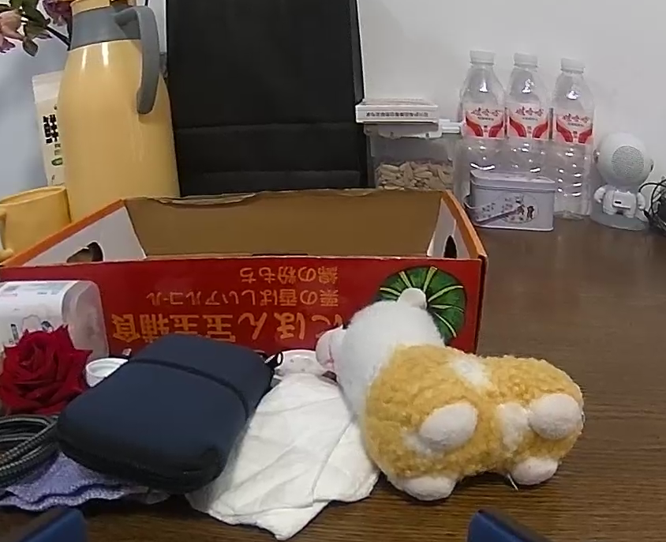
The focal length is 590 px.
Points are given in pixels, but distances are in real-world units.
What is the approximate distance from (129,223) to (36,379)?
0.31 m

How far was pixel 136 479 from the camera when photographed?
20.7 centimetres

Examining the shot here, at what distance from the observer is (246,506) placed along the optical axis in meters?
0.23

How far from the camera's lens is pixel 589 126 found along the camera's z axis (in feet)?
2.40

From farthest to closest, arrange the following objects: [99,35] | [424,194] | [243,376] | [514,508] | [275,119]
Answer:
[275,119] > [99,35] > [424,194] > [243,376] > [514,508]

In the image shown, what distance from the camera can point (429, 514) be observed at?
23.3 cm

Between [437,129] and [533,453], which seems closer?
[533,453]

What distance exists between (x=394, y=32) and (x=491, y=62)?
0.458ft

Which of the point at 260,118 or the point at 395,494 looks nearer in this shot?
the point at 395,494

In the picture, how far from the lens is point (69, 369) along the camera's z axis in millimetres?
308

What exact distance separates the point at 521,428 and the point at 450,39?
2.229ft

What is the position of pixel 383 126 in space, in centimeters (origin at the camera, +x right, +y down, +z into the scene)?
(6.2, -17.4, 69.1)

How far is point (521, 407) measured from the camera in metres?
0.23

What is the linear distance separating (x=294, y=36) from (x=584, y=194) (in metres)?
0.45

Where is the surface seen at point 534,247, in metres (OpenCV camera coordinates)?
(0.225, -0.031, 0.632)

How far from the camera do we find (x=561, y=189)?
0.77 m

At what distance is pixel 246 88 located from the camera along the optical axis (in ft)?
2.41
